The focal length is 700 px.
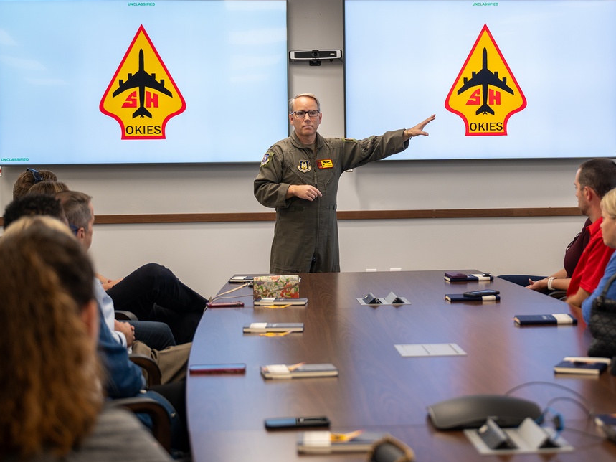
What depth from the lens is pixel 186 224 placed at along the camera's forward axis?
224 inches

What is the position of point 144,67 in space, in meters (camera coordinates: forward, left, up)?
(5.57, 1.30, 1.30)

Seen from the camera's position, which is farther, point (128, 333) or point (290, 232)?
point (290, 232)

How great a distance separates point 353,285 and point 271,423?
2142 mm

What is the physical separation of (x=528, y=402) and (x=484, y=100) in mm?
4547

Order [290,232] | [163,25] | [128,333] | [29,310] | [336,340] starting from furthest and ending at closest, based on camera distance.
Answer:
[163,25]
[290,232]
[128,333]
[336,340]
[29,310]

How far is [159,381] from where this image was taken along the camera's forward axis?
8.46 feet

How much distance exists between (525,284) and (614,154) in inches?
66.3

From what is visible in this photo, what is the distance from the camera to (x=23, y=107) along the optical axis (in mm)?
5505

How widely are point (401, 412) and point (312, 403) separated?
0.73 feet

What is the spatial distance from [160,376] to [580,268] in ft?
7.20

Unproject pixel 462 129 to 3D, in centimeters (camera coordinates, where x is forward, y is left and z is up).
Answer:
(570, -126, 83)

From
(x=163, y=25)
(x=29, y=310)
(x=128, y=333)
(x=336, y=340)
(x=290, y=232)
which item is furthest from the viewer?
(x=163, y=25)

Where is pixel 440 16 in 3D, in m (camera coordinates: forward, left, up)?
(5.64, -1.07, 1.74)

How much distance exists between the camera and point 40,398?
983 mm

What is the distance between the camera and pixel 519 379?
6.03 feet

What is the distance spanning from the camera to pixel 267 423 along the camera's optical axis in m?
1.53

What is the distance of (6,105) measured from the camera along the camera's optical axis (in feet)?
18.0

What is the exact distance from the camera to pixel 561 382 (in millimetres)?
1805

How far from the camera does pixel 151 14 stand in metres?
5.52

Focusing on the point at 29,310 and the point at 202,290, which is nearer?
the point at 29,310

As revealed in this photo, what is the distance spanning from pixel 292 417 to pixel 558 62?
4973mm

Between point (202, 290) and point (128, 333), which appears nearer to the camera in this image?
point (128, 333)
